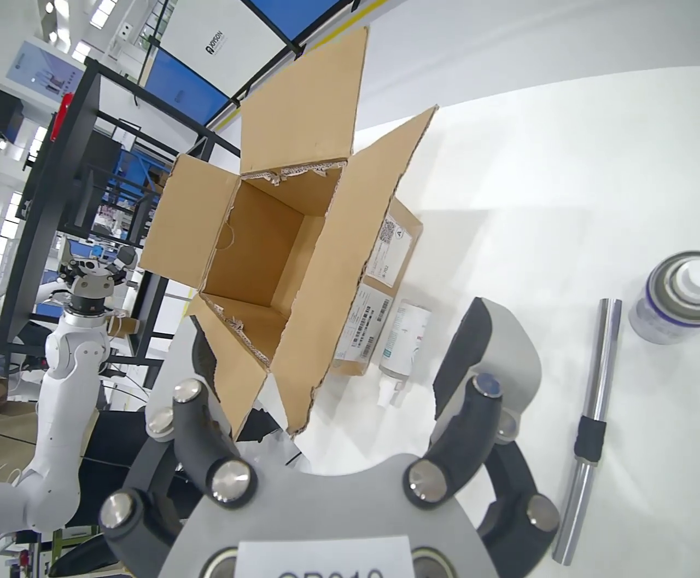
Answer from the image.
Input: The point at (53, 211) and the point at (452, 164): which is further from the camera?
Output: The point at (53, 211) sits farther back.
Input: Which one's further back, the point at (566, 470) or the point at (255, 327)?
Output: The point at (255, 327), it's more distant.
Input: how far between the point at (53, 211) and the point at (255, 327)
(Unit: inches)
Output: The distance is about 32 inches.
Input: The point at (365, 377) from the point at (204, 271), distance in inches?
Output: They're about 14 inches apart.
